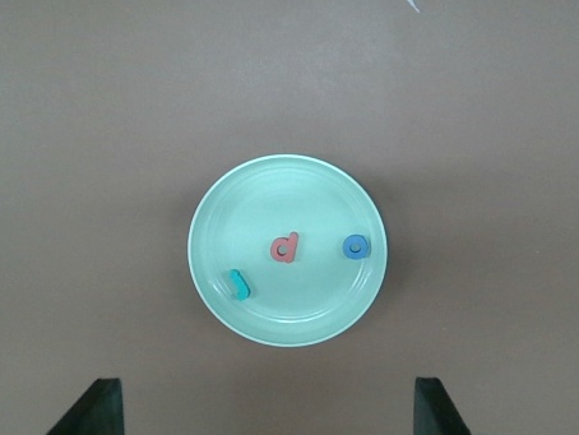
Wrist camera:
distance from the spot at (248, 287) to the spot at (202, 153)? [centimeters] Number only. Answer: 14.6
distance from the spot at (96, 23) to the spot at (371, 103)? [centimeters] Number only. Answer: 28.5
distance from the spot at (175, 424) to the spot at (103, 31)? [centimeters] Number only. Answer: 42.6
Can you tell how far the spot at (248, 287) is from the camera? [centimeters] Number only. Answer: 51.8
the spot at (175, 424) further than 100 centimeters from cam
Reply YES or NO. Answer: NO
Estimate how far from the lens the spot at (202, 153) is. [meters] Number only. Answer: 0.503
